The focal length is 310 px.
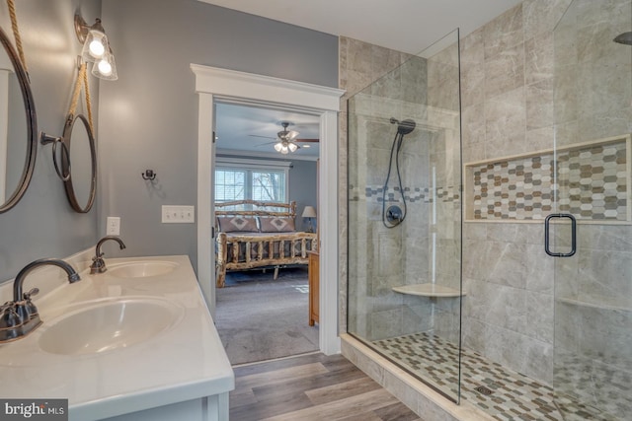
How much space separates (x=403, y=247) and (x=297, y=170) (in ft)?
17.2

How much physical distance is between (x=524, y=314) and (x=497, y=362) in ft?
1.44

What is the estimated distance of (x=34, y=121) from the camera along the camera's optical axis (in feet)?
3.56

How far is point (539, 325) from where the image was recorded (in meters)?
2.04

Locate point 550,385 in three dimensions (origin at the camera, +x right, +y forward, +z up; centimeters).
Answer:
(148, 197, -111)

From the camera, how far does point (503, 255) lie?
227 centimetres

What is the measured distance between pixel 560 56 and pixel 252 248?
15.0 ft

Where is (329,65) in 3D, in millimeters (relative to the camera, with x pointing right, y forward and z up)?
(110, 2562, 1196)

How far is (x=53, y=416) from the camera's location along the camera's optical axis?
48 cm

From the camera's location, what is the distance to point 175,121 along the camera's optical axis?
6.95 feet

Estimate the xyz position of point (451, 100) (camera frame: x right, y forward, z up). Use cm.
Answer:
(100, 229, 81)

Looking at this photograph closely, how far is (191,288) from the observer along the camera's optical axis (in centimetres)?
123

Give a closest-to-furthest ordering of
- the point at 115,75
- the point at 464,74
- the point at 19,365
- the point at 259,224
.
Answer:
the point at 19,365 → the point at 115,75 → the point at 464,74 → the point at 259,224

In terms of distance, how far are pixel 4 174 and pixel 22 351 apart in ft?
1.90

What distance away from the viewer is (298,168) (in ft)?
25.0

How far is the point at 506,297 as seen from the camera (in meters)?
2.24

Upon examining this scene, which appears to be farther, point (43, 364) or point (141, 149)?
point (141, 149)

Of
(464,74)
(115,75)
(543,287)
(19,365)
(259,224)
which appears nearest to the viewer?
(19,365)

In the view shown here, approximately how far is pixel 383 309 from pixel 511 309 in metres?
0.93

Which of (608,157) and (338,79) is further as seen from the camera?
(338,79)

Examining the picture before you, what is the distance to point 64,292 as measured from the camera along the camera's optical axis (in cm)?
116

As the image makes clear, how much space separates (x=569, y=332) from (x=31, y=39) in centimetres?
291

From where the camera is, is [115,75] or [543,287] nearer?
[115,75]
